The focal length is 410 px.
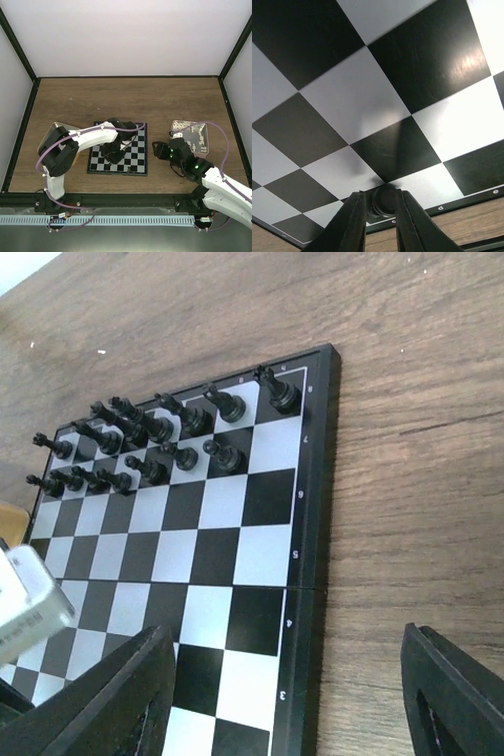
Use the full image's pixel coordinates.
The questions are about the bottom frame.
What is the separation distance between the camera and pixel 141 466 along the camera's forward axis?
27.7 centimetres

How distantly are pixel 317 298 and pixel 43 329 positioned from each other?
425 mm

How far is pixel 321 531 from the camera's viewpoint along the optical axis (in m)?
0.20

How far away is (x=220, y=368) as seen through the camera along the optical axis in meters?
0.31

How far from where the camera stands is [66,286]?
0.55 m

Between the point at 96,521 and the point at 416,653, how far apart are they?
271 millimetres

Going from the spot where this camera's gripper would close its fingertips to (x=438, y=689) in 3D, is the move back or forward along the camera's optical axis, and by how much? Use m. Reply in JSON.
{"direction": "back", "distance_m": 0.022}

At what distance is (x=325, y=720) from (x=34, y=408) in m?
0.46

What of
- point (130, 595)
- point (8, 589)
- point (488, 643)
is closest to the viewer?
point (488, 643)

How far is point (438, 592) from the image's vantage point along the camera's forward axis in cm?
17.4

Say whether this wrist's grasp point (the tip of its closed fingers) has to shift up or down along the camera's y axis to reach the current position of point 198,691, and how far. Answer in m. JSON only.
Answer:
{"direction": "down", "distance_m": 0.062}

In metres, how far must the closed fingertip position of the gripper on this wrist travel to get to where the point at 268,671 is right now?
0.11

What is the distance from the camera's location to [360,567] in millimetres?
199

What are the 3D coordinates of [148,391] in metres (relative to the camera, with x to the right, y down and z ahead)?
(-0.088, -0.097, 0.357)

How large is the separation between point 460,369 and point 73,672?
0.29 m

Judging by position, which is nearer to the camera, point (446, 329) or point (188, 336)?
point (446, 329)

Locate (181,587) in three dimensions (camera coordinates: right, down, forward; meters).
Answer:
(-0.040, 0.048, 0.240)

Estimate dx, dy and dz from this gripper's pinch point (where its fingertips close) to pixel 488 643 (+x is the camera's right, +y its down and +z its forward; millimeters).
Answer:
(87, 22, 62)

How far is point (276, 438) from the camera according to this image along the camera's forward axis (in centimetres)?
23.4

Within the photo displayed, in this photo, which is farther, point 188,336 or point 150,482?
point 188,336

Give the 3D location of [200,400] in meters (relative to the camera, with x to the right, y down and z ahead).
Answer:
(-0.034, -0.071, 0.284)

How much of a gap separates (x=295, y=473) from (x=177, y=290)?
26.5cm

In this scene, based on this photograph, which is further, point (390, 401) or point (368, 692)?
point (390, 401)

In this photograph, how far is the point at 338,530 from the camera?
212mm

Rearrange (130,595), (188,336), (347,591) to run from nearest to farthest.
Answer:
(347,591) < (130,595) < (188,336)

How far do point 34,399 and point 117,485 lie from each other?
0.28m

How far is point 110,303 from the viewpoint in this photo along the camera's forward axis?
0.46 m
